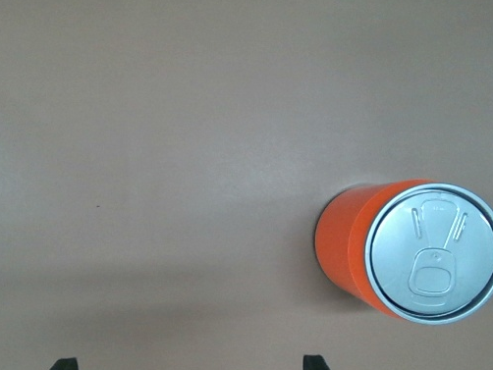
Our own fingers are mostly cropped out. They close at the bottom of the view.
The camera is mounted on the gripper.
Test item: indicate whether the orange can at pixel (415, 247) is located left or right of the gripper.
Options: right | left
right
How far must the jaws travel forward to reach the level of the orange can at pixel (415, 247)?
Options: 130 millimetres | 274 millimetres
274 millimetres
